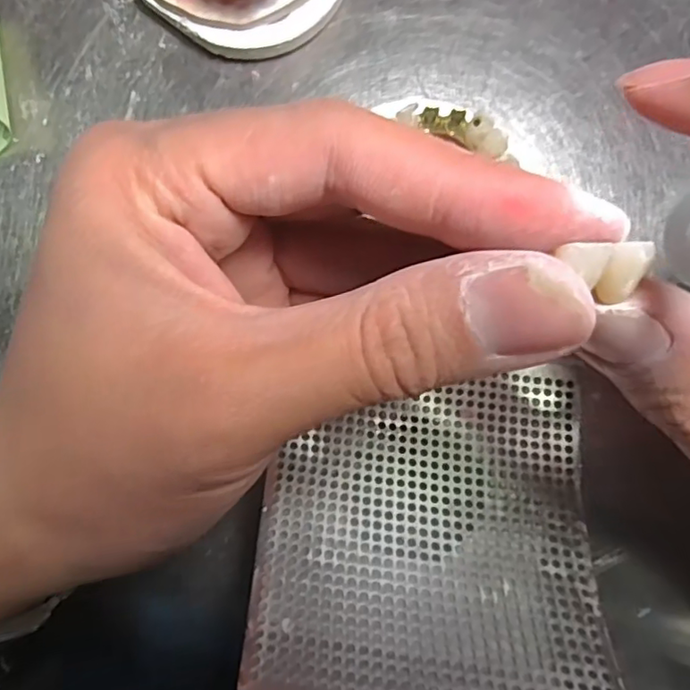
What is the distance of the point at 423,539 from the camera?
0.612 ft

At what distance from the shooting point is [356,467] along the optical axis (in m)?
0.193

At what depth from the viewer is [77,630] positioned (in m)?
0.194

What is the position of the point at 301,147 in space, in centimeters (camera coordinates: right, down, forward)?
(-0.7, -3.2, 9.2)

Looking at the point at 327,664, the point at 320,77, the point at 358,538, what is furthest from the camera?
the point at 320,77

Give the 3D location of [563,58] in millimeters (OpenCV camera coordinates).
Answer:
(74, -100, 208)

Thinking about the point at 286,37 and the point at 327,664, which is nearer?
the point at 327,664

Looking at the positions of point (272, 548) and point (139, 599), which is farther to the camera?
point (139, 599)

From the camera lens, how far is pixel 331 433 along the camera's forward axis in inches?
7.71

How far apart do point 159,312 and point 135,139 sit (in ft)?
0.098

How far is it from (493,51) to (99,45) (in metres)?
0.143

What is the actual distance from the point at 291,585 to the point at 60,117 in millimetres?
179

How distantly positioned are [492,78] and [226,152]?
148 mm

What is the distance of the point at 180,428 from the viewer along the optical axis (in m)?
0.092

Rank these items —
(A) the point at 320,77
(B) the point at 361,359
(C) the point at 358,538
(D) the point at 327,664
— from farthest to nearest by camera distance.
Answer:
(A) the point at 320,77, (C) the point at 358,538, (D) the point at 327,664, (B) the point at 361,359

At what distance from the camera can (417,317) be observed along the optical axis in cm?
9.5

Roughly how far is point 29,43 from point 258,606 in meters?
0.211

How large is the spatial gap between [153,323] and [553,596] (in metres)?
0.145

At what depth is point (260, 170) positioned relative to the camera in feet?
0.303

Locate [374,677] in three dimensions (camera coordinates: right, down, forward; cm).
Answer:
(0.6, 8.4, 15.9)

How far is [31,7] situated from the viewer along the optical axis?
0.198m

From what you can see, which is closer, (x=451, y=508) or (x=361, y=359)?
(x=361, y=359)

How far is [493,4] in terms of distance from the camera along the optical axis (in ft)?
0.680
